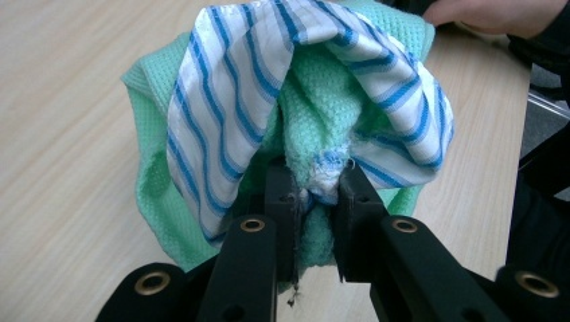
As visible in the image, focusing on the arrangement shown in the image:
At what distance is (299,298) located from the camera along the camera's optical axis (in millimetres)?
209

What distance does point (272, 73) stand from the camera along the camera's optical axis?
0.072 m

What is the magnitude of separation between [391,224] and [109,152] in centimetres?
23.5

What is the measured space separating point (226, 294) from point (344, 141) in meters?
0.060

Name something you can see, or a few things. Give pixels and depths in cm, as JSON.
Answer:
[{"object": "green cloth", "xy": [316, 121], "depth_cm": 9.2}, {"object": "striped cloth", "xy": [222, 114], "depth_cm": 8.6}]

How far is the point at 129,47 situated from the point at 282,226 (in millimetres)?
281

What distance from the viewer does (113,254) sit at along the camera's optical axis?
0.674 feet

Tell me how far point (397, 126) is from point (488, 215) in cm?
22.9

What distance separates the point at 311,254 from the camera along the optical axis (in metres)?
0.094

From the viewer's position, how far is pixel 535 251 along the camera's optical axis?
34.4 centimetres

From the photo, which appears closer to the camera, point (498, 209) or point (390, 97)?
point (390, 97)

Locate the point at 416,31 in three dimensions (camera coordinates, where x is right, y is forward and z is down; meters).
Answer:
(0.049, 0.109, -0.049)

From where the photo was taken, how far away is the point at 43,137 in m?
0.233

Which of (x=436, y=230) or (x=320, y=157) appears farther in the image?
(x=436, y=230)

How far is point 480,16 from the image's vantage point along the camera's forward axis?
28.1cm

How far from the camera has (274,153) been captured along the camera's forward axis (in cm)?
10.6

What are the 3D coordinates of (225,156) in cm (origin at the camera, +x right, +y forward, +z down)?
(-1.7, 8.5, -0.1)

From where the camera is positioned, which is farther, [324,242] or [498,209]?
[498,209]
